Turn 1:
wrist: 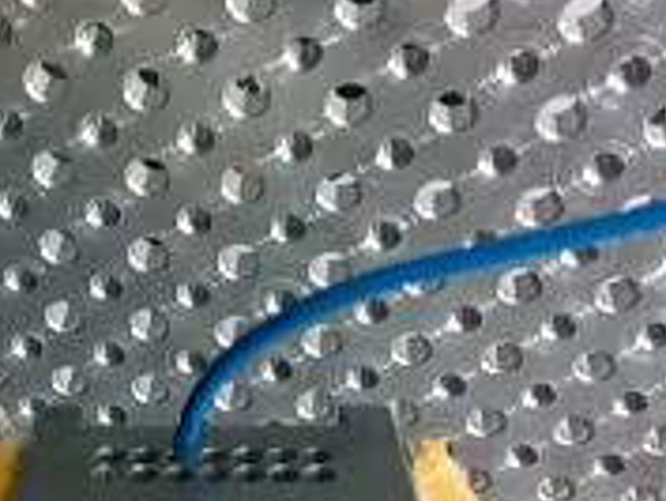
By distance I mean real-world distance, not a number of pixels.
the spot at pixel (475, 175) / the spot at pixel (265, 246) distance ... 4.6 centimetres
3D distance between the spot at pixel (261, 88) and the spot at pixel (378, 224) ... 3.9 centimetres
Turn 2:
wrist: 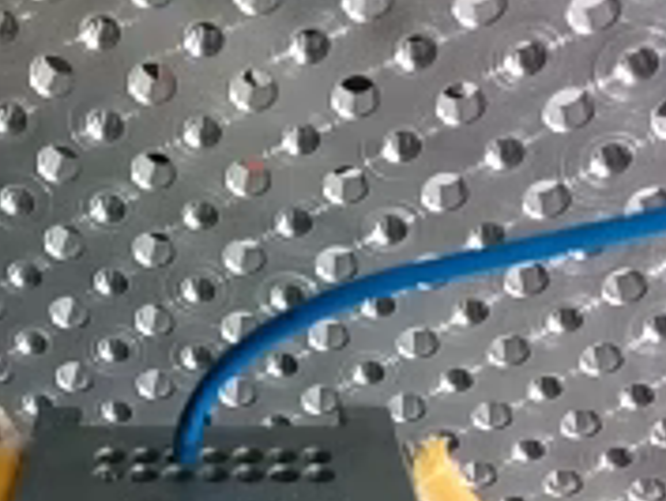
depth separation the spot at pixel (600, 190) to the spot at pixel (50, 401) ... 3.6 centimetres
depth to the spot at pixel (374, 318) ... 25.5 centimetres
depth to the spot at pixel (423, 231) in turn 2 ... 24.2 centimetres
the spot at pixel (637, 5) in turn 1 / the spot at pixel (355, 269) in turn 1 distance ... 7.6 centimetres
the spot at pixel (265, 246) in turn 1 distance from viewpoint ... 24.4 centimetres
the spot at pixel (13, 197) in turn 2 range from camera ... 24.2 centimetres
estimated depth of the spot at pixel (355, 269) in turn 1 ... 24.8 centimetres
